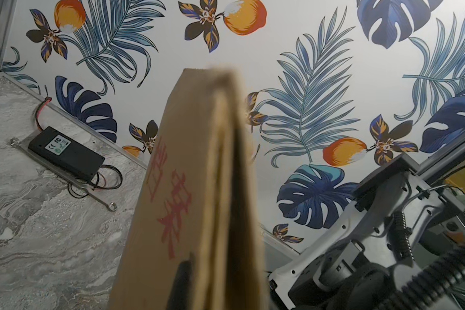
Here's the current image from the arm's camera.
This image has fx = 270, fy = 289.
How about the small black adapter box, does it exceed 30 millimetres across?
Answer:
Yep.
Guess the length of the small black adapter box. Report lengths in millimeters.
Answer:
Roughly 141 millimetres.
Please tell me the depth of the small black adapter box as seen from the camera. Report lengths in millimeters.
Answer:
Roughly 563 millimetres.
